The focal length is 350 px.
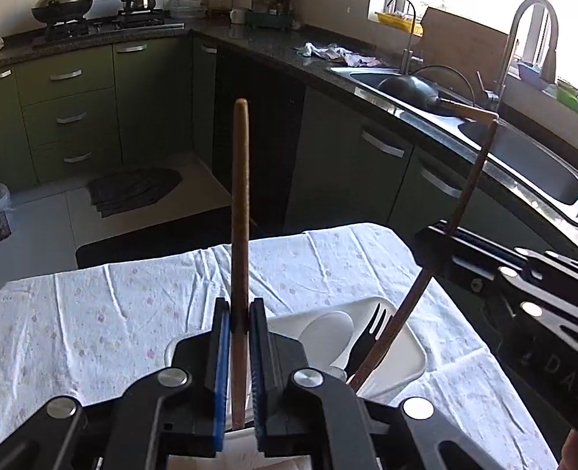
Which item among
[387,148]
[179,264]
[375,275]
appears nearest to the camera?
[179,264]

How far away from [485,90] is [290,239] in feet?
2.622

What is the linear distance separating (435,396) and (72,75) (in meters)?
1.693

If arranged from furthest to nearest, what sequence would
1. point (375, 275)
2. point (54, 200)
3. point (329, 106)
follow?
point (54, 200), point (329, 106), point (375, 275)

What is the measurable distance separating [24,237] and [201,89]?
1.115 meters

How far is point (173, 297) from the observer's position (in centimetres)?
38.9

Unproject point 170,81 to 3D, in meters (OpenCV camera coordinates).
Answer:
(-0.569, -0.766, 1.564)

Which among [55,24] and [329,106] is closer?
[329,106]

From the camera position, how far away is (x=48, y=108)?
126.7 cm

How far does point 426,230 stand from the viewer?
6.03 inches

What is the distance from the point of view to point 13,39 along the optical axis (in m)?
1.227

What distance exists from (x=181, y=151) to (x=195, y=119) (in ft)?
0.762

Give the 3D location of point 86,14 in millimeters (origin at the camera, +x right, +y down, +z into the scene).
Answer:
(-1104, -1267, 1477)

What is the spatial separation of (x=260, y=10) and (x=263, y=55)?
74.2 cm

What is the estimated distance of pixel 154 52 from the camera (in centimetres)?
141.8

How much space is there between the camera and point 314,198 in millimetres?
1110

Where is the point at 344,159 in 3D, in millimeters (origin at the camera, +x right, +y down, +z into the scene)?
(153, -204, 942)

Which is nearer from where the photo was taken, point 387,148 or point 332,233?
point 332,233

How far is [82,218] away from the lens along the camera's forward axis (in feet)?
4.812

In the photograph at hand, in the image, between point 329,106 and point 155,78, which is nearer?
point 329,106

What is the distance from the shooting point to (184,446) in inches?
2.60

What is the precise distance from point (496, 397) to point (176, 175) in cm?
179.5

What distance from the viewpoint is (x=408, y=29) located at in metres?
1.173
